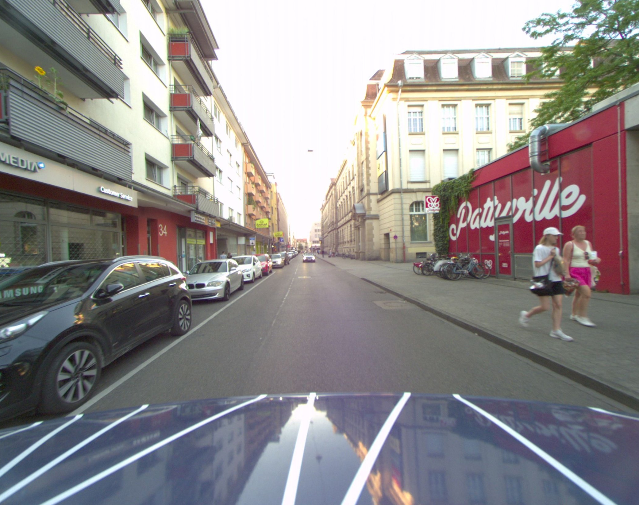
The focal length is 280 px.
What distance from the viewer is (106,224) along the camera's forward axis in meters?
31.7

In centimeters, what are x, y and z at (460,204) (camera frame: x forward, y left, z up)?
(1493, -742, 253)

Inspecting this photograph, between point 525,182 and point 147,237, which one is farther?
point 147,237

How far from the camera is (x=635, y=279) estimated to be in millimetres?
7252

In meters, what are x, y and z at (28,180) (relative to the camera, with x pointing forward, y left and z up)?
(6.03, 6.44, 1.59)

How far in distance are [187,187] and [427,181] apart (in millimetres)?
21895

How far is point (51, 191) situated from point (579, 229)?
1443 centimetres

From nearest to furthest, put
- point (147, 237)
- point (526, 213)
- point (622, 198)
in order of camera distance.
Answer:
point (622, 198) < point (526, 213) < point (147, 237)

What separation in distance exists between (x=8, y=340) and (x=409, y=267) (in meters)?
22.9

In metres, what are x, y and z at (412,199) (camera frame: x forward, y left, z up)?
(27.77, -9.15, 5.22)

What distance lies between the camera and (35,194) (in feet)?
24.3

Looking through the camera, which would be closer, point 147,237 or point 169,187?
point 147,237

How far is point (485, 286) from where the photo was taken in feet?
36.1

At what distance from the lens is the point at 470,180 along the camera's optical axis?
44.7 ft

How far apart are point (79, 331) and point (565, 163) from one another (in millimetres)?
12458

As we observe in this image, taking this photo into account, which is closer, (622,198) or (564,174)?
(622,198)

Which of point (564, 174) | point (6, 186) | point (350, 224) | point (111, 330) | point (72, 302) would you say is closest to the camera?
point (111, 330)

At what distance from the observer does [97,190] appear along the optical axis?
8.11 metres

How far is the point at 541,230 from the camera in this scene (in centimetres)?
990

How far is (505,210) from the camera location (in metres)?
11.6

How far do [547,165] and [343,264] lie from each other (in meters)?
21.2

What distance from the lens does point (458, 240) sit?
15.3m

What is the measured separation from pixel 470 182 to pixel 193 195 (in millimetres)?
16323
